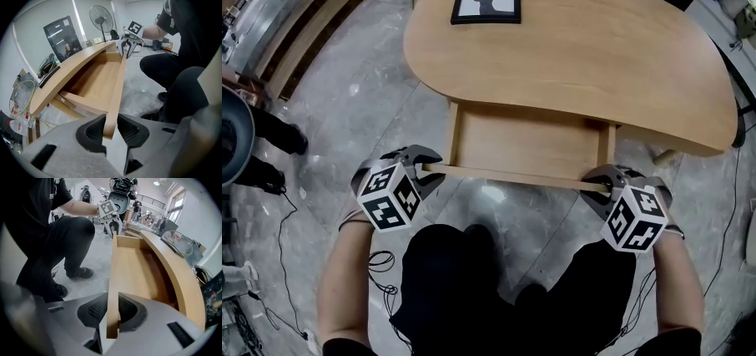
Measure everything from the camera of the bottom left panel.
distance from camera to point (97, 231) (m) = 1.367
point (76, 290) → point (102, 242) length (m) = 0.937
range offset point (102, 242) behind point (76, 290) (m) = 0.583
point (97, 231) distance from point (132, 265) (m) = 1.637
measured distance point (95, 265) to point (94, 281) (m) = 0.219
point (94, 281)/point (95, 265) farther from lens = point (95, 265)
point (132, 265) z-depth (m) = 0.202
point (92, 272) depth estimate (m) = 0.526
